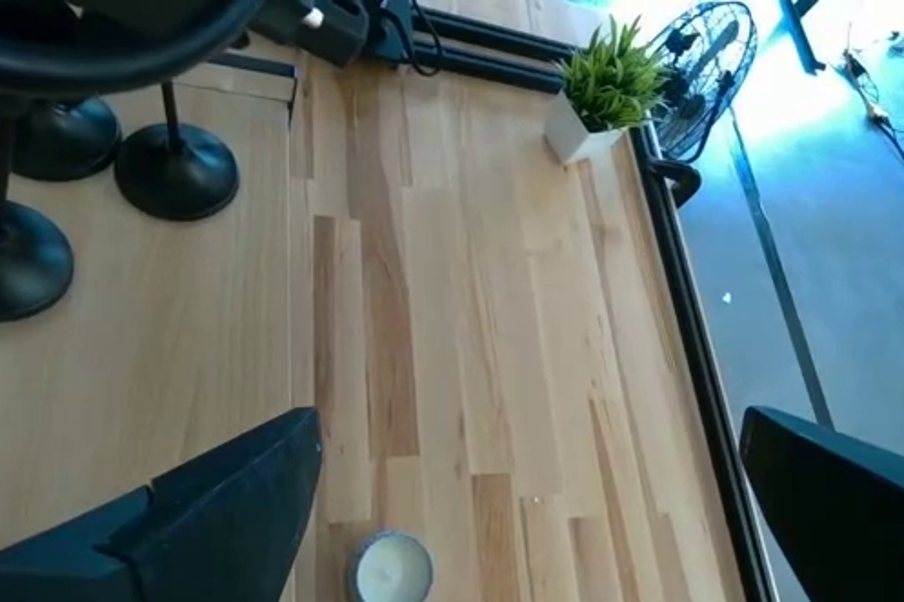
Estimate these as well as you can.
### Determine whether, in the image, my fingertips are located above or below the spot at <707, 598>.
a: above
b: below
a

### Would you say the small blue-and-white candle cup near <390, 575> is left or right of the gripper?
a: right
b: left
b

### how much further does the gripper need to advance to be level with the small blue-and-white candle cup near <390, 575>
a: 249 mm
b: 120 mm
a

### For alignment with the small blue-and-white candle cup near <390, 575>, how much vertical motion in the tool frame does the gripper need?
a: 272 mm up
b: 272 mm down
b

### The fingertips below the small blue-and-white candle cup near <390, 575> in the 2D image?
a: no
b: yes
a

